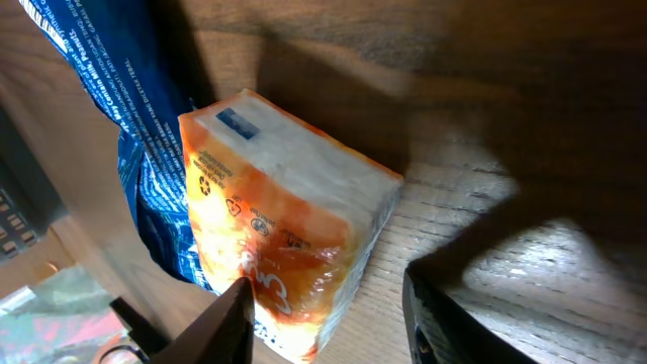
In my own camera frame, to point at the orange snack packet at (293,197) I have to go up.
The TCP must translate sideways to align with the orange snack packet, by 5 mm to the left.
